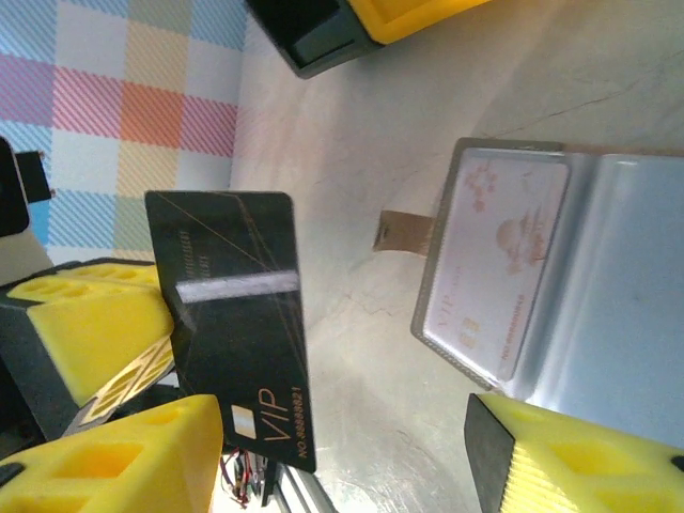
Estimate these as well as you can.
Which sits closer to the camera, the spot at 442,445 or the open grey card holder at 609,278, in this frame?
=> The open grey card holder at 609,278
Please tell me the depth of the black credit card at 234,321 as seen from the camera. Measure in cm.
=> 12.3 cm
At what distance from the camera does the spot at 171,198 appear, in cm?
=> 12.0 cm
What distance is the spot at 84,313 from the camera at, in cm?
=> 12.9 cm
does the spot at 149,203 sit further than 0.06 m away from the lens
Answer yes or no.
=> Yes
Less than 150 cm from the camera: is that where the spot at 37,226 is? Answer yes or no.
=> Yes
